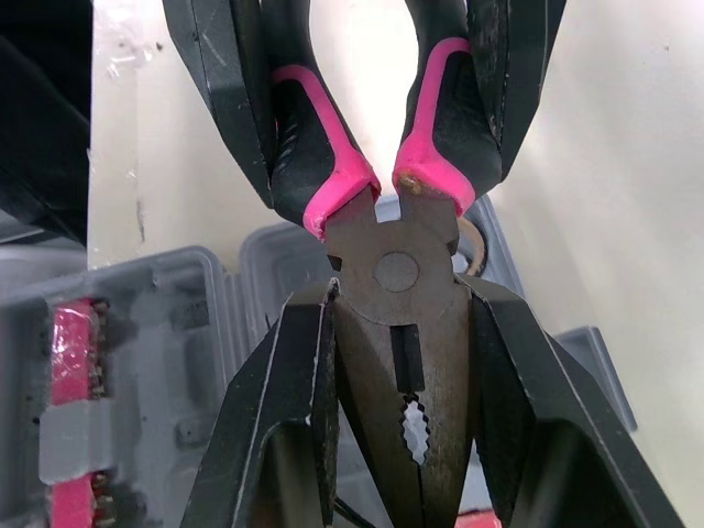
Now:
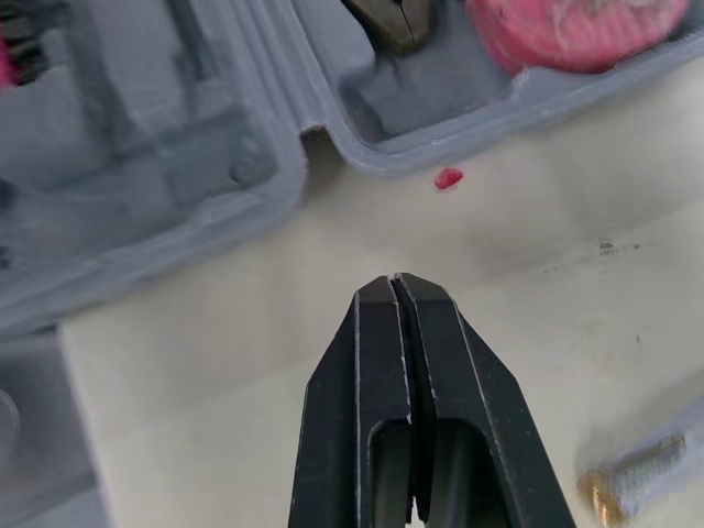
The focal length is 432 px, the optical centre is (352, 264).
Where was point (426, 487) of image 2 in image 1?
on the gripper
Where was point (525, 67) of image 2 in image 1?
out of view
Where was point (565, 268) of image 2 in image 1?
out of view
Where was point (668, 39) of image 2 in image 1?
out of view
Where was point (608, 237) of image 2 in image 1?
out of view
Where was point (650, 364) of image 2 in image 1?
out of view
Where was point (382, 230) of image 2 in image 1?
out of view
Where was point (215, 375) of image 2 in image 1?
out of view
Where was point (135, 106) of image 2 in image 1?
out of view
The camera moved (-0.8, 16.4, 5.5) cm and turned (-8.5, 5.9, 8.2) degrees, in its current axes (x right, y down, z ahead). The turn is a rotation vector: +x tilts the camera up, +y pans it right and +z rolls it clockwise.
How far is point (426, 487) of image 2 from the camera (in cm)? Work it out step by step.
In image 1: it moves with the camera, so can't triangulate
Depth by eye ≈ 6.1 cm
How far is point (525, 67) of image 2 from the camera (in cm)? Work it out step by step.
In image 1: out of view, so can't triangulate
Depth by eye ≈ 12.1 cm
